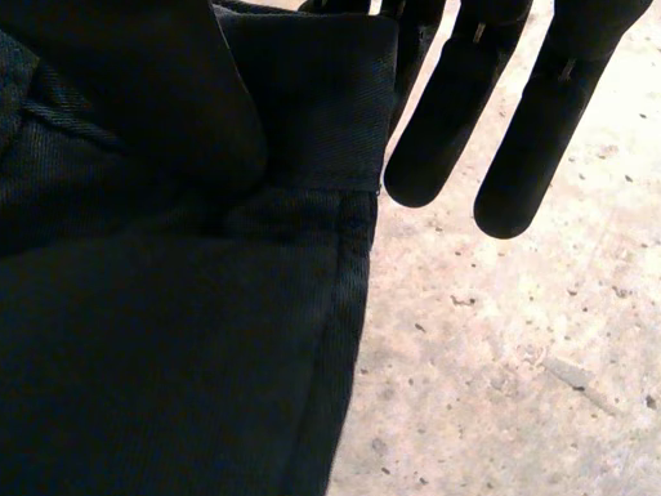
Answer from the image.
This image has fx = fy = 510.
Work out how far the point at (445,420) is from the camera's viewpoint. I'd estimate 0.463 metres.
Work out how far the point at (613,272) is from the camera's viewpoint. I'd estimate 0.536 metres.
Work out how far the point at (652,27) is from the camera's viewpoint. I'd estimate 0.756 metres.
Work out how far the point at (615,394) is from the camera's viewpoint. I'd estimate 0.468 metres.
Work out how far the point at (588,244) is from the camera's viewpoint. I'd estimate 0.557 metres.
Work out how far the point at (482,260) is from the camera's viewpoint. I'd estimate 0.551 metres.
